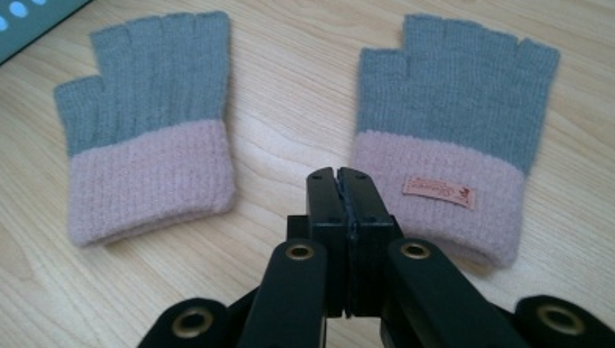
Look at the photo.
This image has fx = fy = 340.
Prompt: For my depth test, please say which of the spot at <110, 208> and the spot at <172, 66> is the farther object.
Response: the spot at <172, 66>

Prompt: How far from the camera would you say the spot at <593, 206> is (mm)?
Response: 169mm

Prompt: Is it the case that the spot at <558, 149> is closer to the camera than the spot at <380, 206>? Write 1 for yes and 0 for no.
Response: 0

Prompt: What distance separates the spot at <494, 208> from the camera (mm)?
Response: 157mm

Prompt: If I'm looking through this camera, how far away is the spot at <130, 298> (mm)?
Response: 159mm

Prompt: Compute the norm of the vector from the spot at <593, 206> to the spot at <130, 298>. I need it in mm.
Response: 231mm

